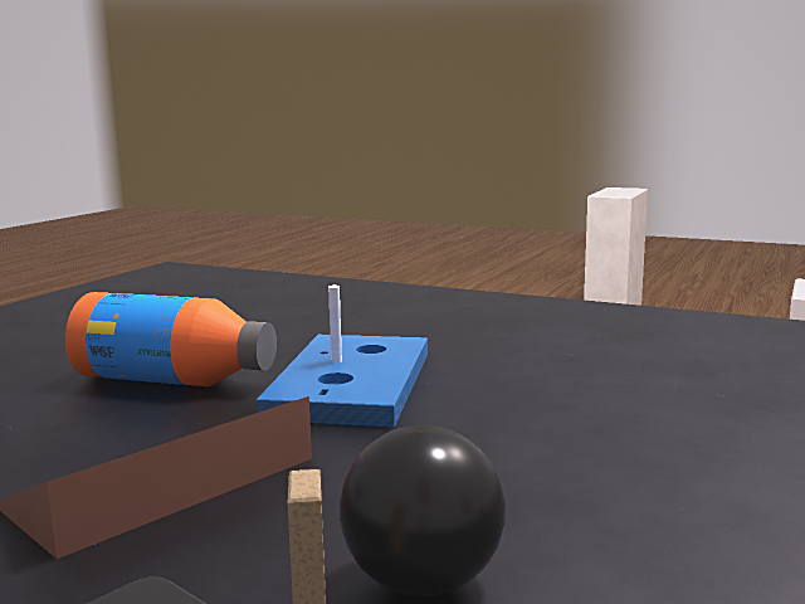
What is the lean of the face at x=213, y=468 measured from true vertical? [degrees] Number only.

0

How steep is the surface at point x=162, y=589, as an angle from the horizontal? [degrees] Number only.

0

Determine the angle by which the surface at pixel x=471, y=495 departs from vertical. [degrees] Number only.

29

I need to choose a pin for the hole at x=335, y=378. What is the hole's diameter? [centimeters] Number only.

2.2

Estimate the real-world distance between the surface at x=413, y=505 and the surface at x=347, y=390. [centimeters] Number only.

21.2

